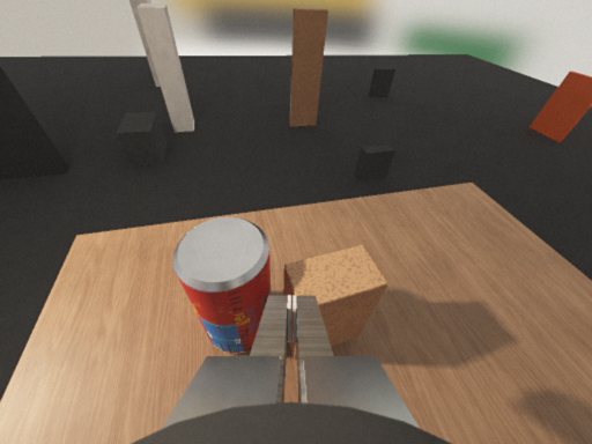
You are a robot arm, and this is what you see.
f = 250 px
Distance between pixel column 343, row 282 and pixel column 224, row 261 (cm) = 8.6
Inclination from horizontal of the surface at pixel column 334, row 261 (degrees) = 0
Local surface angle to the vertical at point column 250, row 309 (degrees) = 0
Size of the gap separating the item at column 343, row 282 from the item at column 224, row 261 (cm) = 1.1
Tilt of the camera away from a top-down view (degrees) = 45
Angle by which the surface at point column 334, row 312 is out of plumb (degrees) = 0
